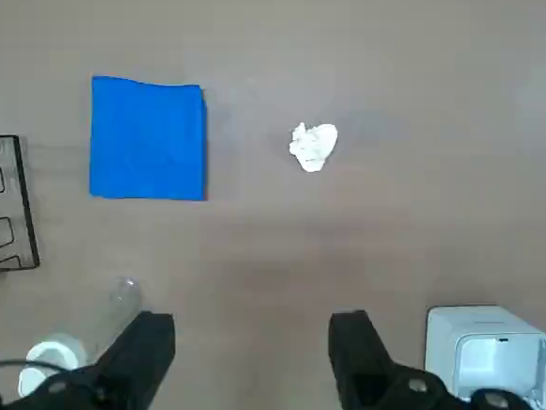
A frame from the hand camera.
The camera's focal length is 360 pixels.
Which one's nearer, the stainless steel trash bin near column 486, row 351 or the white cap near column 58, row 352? The white cap.
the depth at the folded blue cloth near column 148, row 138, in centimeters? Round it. 59 centimeters.
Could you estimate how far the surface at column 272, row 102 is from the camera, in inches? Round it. 24 inches.
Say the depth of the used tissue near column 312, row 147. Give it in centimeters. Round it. 61 centimeters.
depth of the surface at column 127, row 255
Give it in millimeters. 638 millimeters.
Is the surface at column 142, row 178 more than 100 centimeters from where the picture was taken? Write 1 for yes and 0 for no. 0
